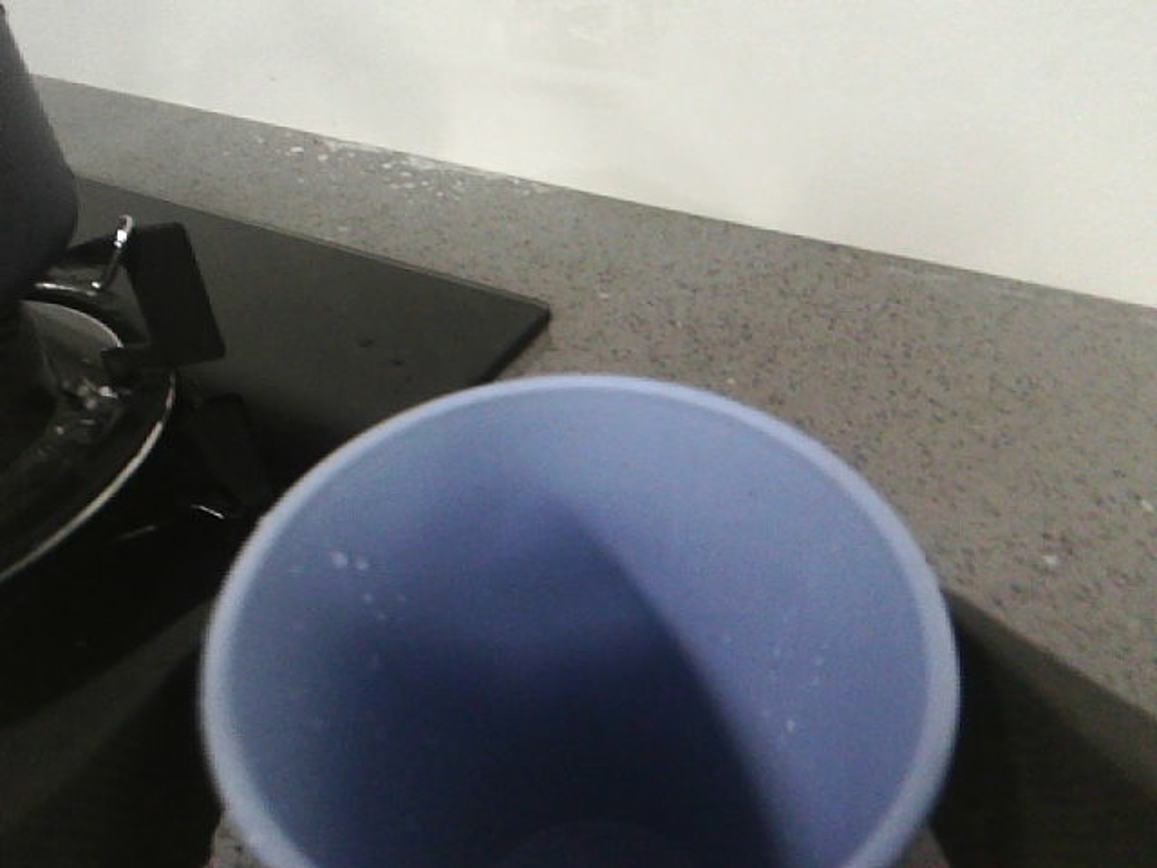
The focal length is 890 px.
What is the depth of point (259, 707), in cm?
9.9
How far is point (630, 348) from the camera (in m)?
0.33
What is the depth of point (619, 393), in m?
0.12
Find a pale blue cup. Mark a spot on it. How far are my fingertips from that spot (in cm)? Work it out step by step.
Where the fingertips would meet: at (596, 657), depth ≈ 11.7 cm
Pale blue cup: at (592, 622), depth ≈ 14.3 cm
Forward = object depth - fingertip depth = 14.3 - 11.7 = 2.6 cm
Right of the fingertips ≈ 0.0 cm
Down from the fingertips ≈ 0.2 cm
Distance = √(forward² + right² + down²) = √(2.6² + 0.0² + 0.2²) = 2.6 cm
